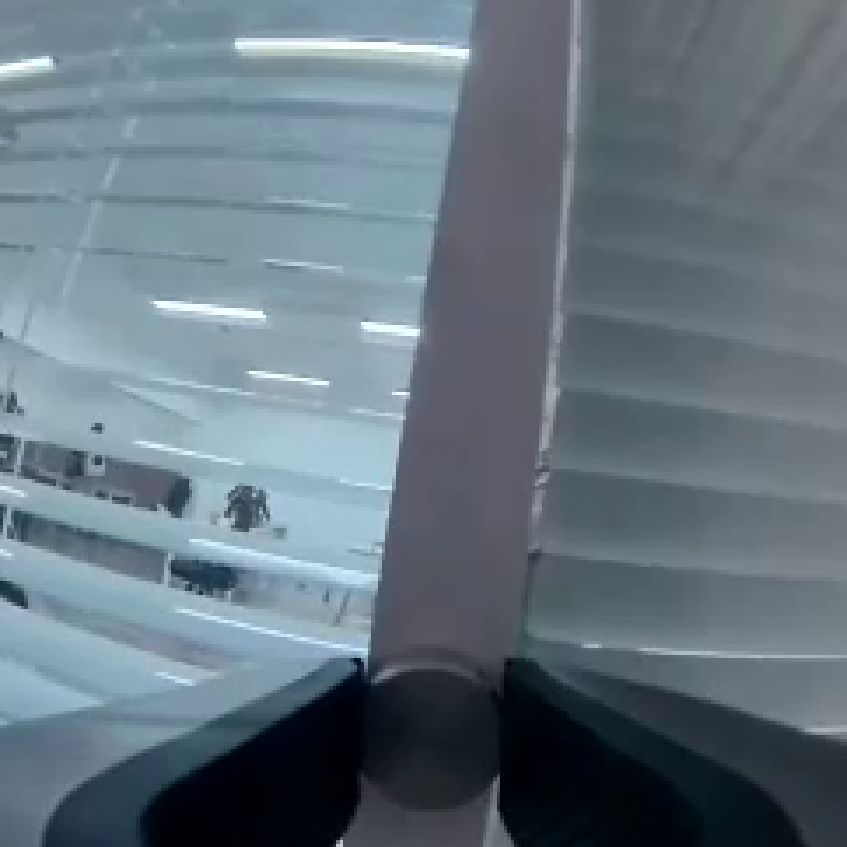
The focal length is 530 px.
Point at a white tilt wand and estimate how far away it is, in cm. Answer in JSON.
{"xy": [460, 362], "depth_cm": 11.5}
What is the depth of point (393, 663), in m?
0.103
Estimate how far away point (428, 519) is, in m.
0.110
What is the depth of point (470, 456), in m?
0.112
